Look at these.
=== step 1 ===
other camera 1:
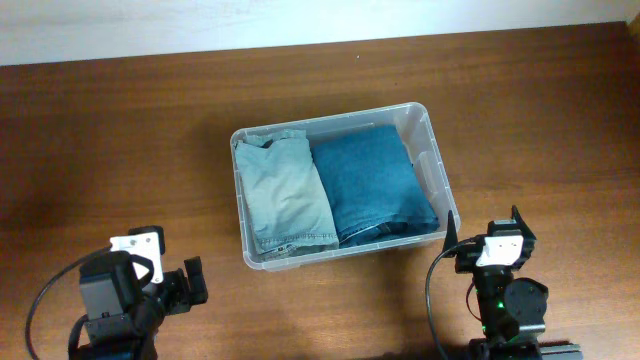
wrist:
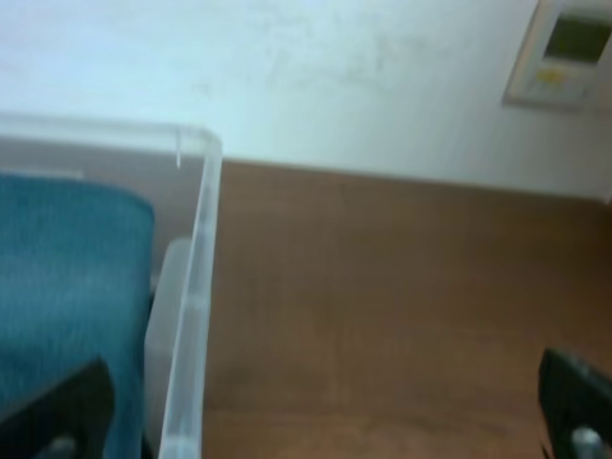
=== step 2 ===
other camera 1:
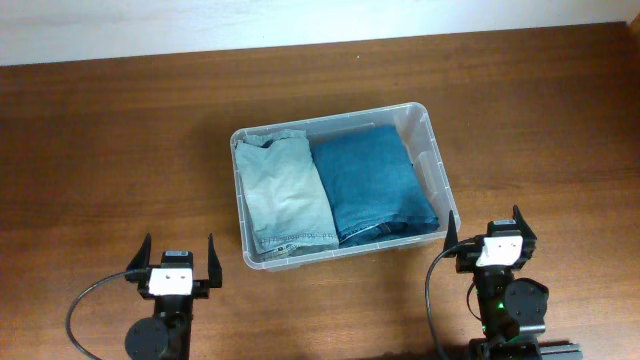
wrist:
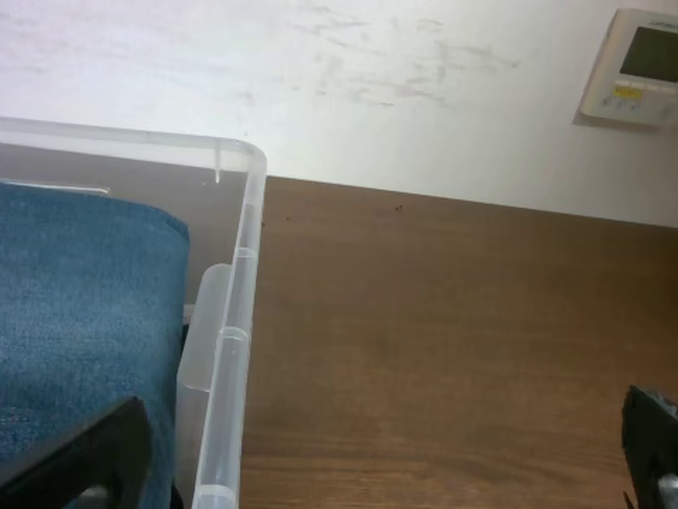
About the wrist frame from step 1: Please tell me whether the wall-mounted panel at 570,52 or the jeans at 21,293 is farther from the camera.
The wall-mounted panel.

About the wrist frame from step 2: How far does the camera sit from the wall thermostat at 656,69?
About 51.4 centimeters.

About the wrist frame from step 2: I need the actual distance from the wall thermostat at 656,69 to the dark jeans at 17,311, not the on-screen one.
About 64.6 centimeters.

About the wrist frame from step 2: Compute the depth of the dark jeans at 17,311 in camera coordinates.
About 19.8 centimeters.

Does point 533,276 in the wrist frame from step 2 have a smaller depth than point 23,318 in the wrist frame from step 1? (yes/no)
No.

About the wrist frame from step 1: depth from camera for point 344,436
About 26.3 centimeters.

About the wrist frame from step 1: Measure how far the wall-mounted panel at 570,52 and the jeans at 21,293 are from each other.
About 63.5 centimeters.

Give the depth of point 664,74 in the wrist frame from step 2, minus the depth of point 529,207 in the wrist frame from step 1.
-9.7 centimeters.

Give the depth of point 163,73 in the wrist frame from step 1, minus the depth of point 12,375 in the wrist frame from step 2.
38.2 centimeters.

